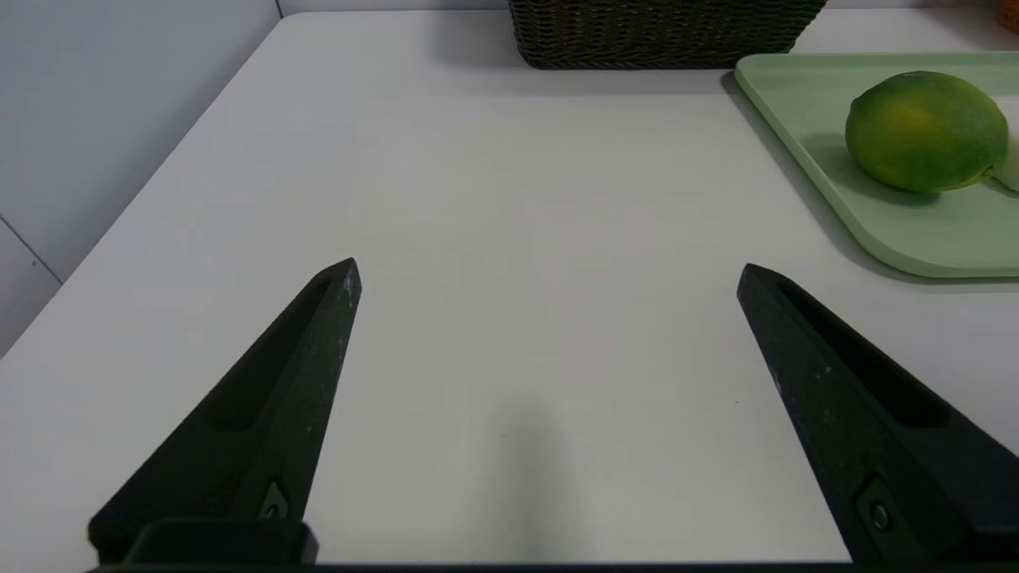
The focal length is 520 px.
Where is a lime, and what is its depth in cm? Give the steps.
Position in the image: (925, 124)
Edge pixels: (927, 72), (927, 192)
Span in pixels = 192 − 72 = 120 px
True span ≈ 6.6 cm
Depth = focal length × true span / span in pixels = 520 × 6.6 / 120 = 28.6 cm
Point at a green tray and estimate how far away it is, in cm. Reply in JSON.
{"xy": [939, 235], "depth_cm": 28.1}
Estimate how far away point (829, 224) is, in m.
0.294
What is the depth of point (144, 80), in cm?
35.0
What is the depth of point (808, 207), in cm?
30.5
